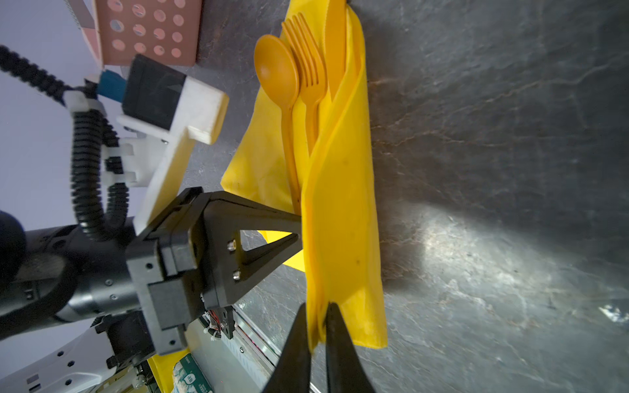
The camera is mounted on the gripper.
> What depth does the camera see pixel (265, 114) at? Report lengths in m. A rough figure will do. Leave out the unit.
0.19
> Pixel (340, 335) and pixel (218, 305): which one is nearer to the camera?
pixel (340, 335)
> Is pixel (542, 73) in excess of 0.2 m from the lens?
no
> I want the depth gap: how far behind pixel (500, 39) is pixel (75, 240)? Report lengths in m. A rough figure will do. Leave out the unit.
0.05
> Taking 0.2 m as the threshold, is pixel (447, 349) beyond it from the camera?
no
